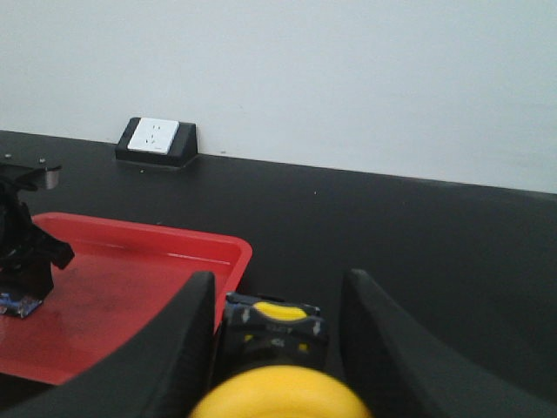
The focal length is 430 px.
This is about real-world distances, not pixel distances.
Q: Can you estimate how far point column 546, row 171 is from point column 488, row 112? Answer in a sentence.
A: From point column 488, row 112 to point column 546, row 171 it is 165 mm.
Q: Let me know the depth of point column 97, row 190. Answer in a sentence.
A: As far as I can tell, point column 97, row 190 is 781 mm from the camera.
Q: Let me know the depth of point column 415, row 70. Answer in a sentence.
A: Seen from the camera, point column 415, row 70 lies at a depth of 792 mm.
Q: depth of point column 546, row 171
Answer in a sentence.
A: The scene depth at point column 546, row 171 is 825 mm.
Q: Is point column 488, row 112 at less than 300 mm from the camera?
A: no
